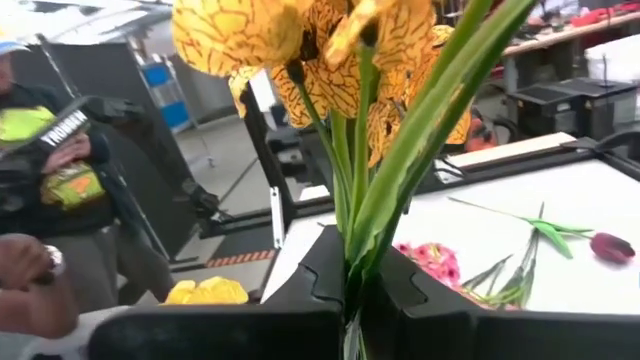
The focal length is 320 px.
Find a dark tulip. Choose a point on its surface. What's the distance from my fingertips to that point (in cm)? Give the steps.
Where the fingertips would meet: pixel (352, 236), depth ≈ 10.9 cm
Dark tulip: pixel (614, 250), depth ≈ 45.0 cm
Ahead = object depth - fingertip depth = 45.0 - 10.9 = 34.1 cm
Right of the fingertips ≈ 40.2 cm
Down from the fingertips ≈ 7.9 cm
Straight-line distance = sqrt(ahead^2 + right^2 + down^2) = sqrt(34.1^2 + 40.2^2 + 7.9^2) = 53.3 cm
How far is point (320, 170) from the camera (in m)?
0.30
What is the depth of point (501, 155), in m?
0.84
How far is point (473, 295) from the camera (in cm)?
47.0
